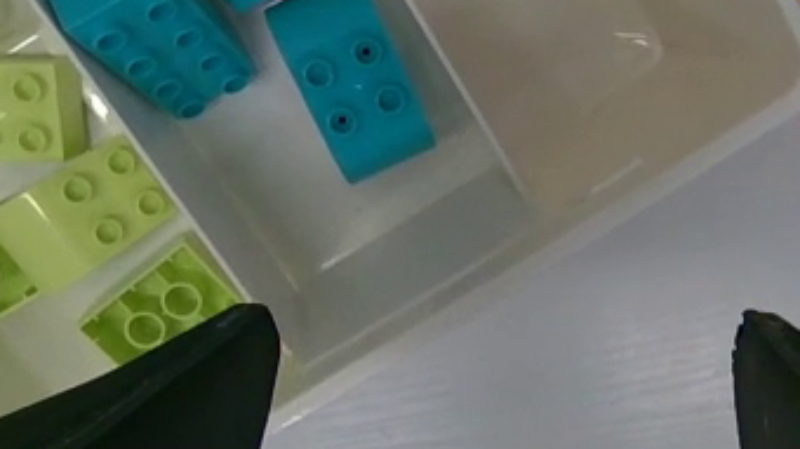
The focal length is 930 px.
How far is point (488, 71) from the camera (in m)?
0.333
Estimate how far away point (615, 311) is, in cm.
37.0
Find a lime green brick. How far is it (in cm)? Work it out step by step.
Pixel: (22, 114)
Edges: (20, 57), (20, 161)
Apparent size = 161 − 57 = 104 px
Real size ≈ 3.2 cm
Distance = focal length × real size / apparent size = 930 × 3.2 / 104 = 28.6 cm
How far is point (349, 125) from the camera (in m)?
0.287
